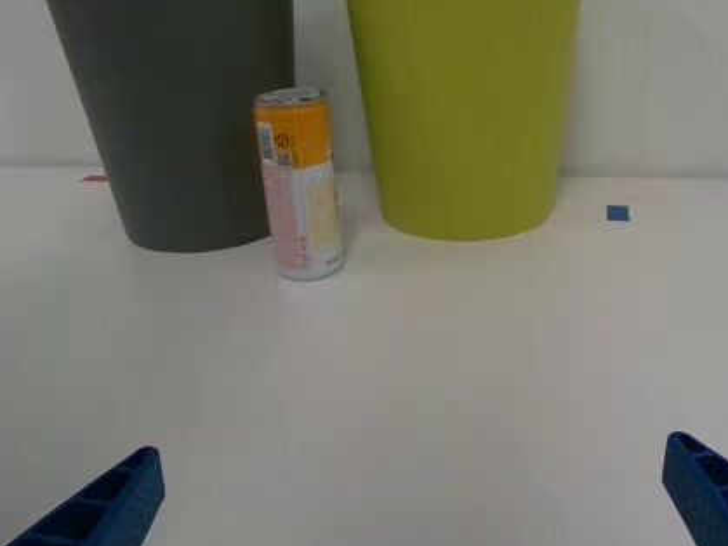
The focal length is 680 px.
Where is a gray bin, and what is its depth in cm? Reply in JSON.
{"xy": [172, 96], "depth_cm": 50.6}
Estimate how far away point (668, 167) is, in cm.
69.8
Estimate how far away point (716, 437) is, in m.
0.334
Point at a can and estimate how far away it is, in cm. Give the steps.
Location: (299, 183)
Edges: (288, 90), (310, 278)
Size in pixels = sqrt((310 - 288)^2 + (278 - 90)^2) = 189 px
Real size ≈ 13.8 cm
Depth = focal length * real size / size in pixels = 680 * 13.8 / 189 = 49.7 cm
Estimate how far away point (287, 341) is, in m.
0.436
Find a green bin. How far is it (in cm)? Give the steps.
Location: (464, 79)
Edges: (361, 94), (570, 87)
Size in pixels = sqrt((570 - 361)^2 + (94 - 87)^2) = 209 px
Real size ≈ 17.0 cm
Depth = focal length * real size / size in pixels = 680 * 17.0 / 209 = 55.3 cm
